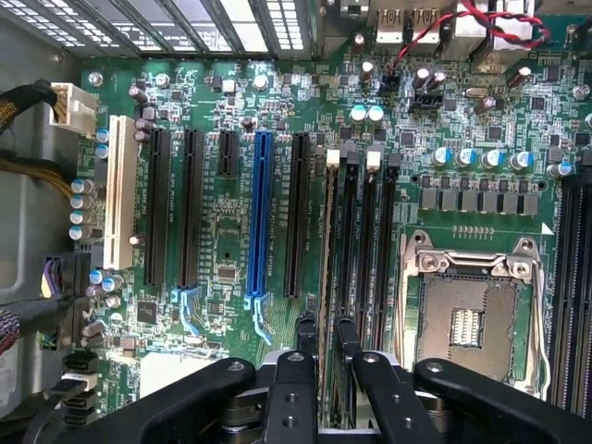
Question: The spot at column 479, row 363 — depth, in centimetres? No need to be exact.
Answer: 20 cm

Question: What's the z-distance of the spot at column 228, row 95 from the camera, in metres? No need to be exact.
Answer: 0.21 m

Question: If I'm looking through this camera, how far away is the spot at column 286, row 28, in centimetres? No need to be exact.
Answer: 17 cm

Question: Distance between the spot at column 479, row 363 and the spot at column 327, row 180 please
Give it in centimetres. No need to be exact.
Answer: 13 cm

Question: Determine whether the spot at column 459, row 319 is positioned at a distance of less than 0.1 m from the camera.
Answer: no

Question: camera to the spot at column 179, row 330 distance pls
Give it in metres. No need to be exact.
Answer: 0.21 m

